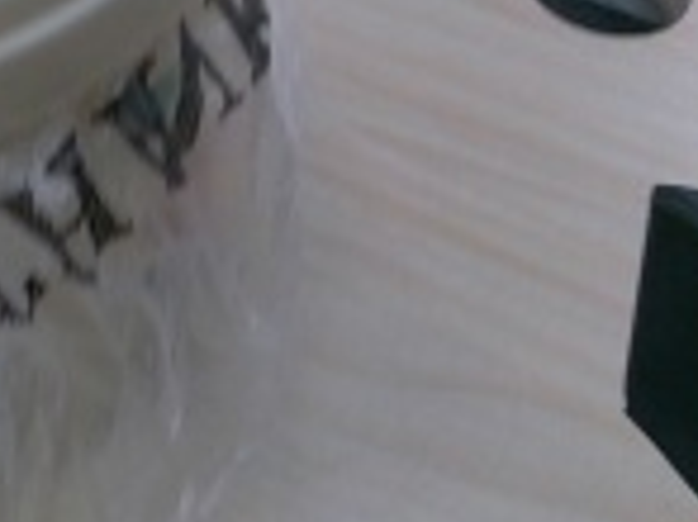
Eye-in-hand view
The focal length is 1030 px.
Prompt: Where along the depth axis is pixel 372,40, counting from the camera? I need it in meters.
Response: Close to 0.300 meters.

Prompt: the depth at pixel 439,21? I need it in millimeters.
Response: It's roughly 306 millimeters from the lens.

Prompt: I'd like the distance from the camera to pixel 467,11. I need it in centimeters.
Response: Somewhere near 31.0 centimeters.

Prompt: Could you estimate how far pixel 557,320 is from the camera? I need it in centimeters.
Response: I'd say 25.7 centimeters.

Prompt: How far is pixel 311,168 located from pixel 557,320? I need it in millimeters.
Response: About 72 millimeters.

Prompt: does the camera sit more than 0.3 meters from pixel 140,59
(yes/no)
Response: No

